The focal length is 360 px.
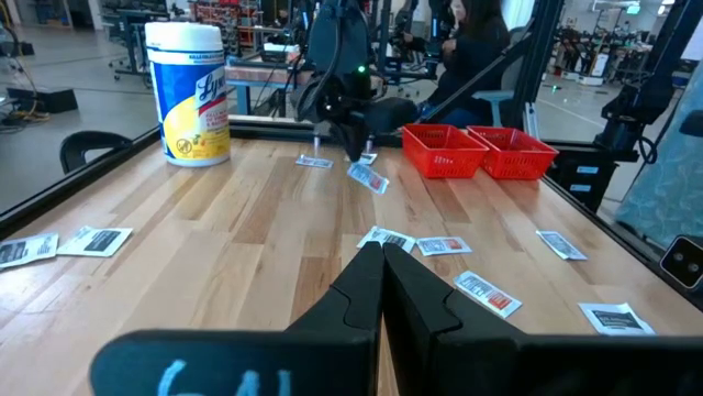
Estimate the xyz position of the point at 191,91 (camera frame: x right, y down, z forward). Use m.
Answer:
(-0.245, -0.165, 0.532)

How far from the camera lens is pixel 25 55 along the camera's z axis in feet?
15.437

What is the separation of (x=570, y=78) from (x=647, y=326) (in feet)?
17.033

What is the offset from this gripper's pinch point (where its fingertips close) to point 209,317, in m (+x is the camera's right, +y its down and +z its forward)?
(-0.135, 0.081, 0.196)

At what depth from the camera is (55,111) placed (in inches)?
130.63

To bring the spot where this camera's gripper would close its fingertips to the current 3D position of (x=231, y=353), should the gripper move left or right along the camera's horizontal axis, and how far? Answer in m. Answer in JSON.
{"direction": "left", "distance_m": 0.022}

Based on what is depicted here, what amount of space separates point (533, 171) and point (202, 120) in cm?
55.9

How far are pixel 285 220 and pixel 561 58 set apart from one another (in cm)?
501.1

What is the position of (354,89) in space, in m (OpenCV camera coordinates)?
(0.000, -0.136, 0.430)

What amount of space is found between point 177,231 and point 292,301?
18.5 centimetres

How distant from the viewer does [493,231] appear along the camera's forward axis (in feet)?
1.523

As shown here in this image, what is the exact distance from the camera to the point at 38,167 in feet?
7.699

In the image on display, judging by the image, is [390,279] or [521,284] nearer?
[390,279]

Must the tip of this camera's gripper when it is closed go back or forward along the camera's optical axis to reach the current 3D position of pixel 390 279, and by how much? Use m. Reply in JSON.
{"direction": "back", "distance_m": 0.023}

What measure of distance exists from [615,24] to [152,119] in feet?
16.591

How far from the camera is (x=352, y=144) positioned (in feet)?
1.643

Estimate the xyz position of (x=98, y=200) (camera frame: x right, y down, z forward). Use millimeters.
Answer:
(-339, -2, 466)

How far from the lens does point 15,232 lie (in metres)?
0.392

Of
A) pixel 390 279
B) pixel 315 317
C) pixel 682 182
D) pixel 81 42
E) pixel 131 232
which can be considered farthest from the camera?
pixel 81 42

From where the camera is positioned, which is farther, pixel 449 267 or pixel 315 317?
pixel 449 267

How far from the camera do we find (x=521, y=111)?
72.9 cm

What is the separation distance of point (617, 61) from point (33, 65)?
24.141ft

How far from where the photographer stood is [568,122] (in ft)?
10.392

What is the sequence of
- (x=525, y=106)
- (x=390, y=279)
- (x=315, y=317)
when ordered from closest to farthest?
(x=315, y=317) < (x=390, y=279) < (x=525, y=106)

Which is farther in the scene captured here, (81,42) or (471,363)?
(81,42)

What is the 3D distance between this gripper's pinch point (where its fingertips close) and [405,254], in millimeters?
15

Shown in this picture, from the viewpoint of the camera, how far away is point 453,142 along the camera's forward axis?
0.695 meters
